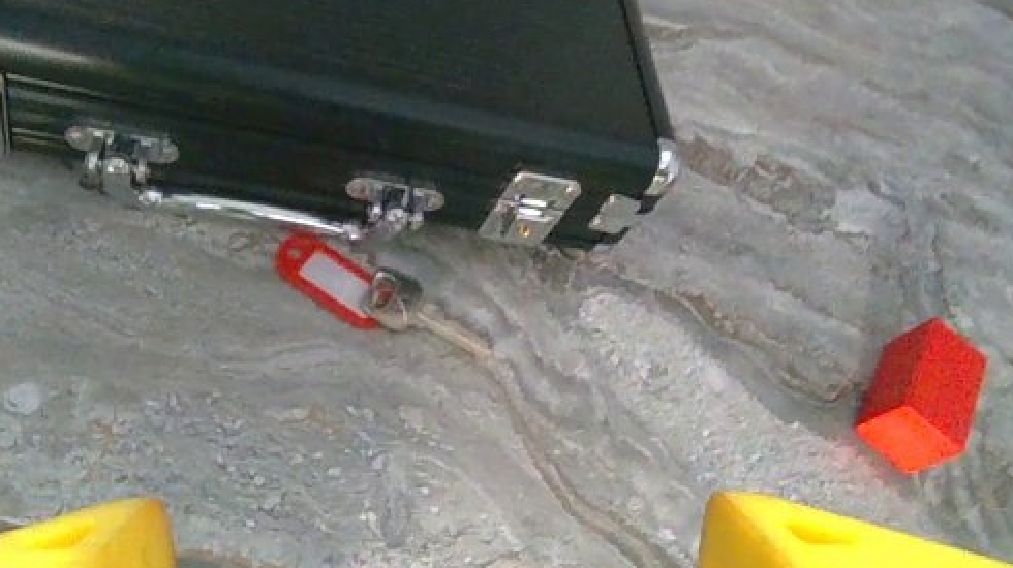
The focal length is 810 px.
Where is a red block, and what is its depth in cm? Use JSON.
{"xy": [918, 409], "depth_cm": 32.6}
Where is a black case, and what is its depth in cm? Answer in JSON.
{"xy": [309, 3], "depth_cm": 28.4}
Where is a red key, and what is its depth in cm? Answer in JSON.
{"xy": [335, 281], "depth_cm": 30.3}
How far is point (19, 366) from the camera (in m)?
0.253
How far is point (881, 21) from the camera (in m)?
0.553
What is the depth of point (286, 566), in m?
0.247
